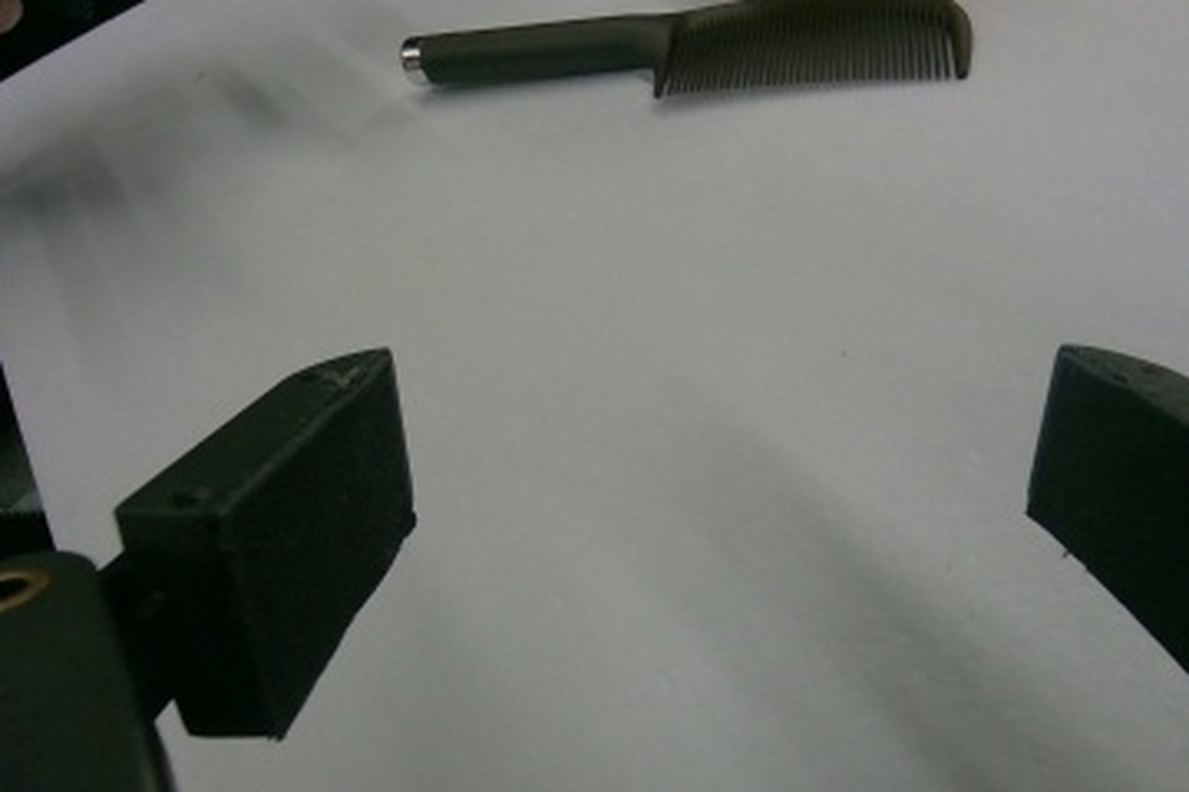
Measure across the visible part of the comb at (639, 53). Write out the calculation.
Physical size: about 21.6 cm
Opposite edges: (405, 68), (968, 33)
Apparent size = sqrt((968 - 405)^2 + (68 - 33)^2) = 564 px
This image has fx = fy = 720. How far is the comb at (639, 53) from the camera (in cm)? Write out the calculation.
Depth = focal length * physical size / apparent size = 720 * 21.6 / 564 = 27.6 cm
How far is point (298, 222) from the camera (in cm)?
27.7
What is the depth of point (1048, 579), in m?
0.138
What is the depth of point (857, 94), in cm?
23.9
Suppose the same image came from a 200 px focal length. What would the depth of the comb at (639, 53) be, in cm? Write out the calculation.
Depth = focal length * physical size / apparent size = 200 * 21.6 / 564 = 7.7 cm
